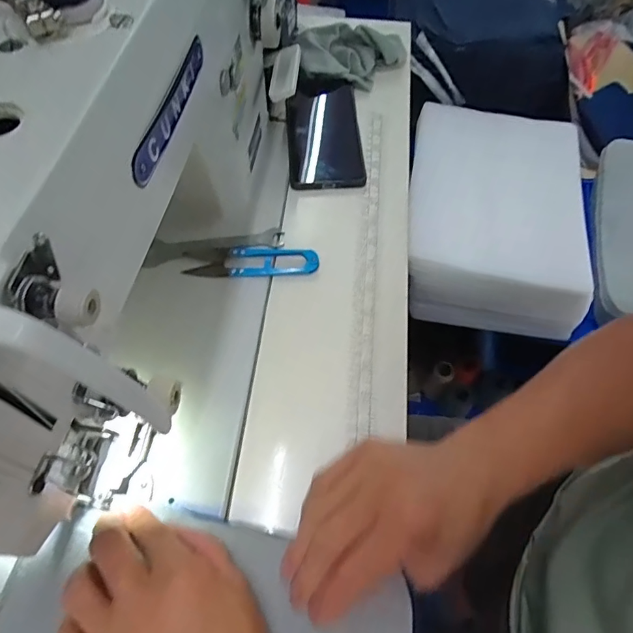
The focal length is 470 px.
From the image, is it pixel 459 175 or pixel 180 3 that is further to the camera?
pixel 459 175

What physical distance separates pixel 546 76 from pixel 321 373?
66.8 cm

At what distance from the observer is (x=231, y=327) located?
0.405 meters

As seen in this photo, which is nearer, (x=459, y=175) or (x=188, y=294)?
(x=188, y=294)

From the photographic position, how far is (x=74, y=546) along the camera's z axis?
30.1 cm

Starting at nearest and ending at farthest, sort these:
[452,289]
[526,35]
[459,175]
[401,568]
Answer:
[401,568] → [452,289] → [526,35] → [459,175]

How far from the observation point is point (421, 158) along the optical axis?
86.5 centimetres

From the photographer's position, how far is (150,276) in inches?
16.22

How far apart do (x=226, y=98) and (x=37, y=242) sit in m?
0.240

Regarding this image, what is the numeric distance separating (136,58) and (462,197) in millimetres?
852

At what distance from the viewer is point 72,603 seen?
24.2cm

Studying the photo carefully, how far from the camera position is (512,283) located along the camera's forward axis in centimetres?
58.5

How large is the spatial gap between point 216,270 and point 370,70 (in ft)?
1.052

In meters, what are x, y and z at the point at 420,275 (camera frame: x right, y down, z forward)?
(0.134, -0.053, 0.601)

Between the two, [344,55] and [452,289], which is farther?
[452,289]

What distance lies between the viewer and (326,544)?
26.6 centimetres

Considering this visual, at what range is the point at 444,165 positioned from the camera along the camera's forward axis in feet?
2.884

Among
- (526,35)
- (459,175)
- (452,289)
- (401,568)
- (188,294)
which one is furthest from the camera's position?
(459,175)

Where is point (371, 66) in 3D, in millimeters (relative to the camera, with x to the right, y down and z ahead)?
(65, -295, 551)

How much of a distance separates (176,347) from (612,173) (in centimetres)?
79.3

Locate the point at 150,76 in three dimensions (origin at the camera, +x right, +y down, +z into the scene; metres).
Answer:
(-0.084, -0.121, 0.235)

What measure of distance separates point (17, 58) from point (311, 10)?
33.95 inches

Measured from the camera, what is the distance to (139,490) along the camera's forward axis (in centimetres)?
32.2
